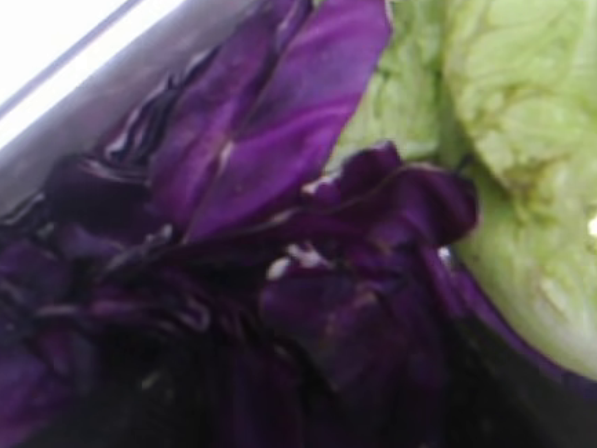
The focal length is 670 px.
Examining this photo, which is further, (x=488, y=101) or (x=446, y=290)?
(x=446, y=290)

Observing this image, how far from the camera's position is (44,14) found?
13.2cm

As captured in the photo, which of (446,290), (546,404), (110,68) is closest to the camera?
(546,404)

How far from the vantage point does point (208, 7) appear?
0.110 meters

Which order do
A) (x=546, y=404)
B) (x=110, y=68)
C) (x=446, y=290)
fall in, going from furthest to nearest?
(x=446, y=290) > (x=110, y=68) > (x=546, y=404)

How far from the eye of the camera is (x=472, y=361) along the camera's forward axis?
0.329 feet

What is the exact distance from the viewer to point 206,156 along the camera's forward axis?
0.117 m

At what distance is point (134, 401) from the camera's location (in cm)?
8.9

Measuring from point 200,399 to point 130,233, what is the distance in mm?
31

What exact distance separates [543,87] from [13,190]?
90mm

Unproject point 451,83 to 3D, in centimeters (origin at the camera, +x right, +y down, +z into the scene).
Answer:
(2.5, -2.3, 11.0)

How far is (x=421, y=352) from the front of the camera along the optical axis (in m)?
0.128

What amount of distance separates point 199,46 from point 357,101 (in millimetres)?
30

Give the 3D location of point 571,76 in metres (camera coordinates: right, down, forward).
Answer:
(0.046, -0.025, 0.112)

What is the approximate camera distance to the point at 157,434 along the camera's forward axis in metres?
0.094

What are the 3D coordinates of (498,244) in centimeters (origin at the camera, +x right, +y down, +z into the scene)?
(3.7, 0.4, 12.3)

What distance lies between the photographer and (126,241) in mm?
119

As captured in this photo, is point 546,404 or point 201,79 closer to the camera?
point 546,404

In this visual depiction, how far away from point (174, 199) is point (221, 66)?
0.95 inches

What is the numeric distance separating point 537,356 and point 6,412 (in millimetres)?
99

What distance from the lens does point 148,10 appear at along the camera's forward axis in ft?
0.339

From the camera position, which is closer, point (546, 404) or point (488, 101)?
point (546, 404)

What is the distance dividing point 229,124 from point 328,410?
5.2cm
